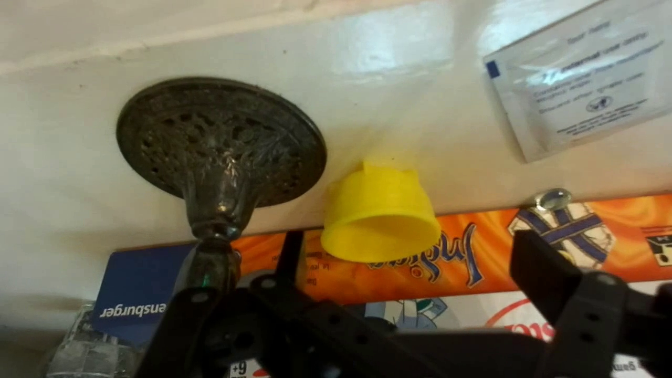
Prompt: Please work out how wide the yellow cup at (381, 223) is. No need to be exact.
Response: 5 centimeters.

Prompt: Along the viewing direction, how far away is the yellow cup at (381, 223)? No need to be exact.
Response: 20 centimeters.

